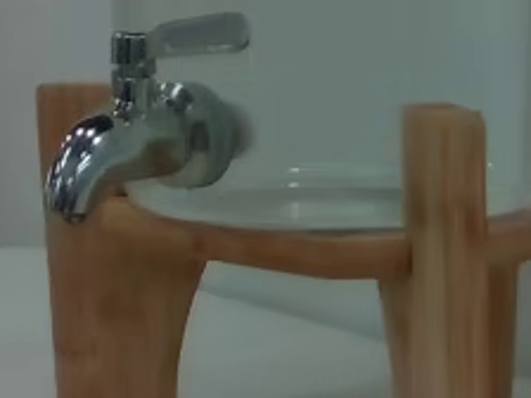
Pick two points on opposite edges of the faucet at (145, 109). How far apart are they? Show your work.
Real size ≈ 4.6 cm
Opposite edges: (130, 31), (160, 180)
Size in pixels = √((160 − 130)² + (180 − 31)²) = 152 px
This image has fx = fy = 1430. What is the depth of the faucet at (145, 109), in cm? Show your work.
Depth = focal length × real size ÷ size in pixels = 1430 × 4.6 ÷ 152 = 43.3 cm
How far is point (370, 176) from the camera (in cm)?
45.2
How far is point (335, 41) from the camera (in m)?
0.442
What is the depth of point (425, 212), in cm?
42.8
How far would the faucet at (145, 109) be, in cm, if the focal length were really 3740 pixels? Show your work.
Depth = focal length × real size ÷ size in pixels = 3740 × 4.6 ÷ 152 = 113.2 cm
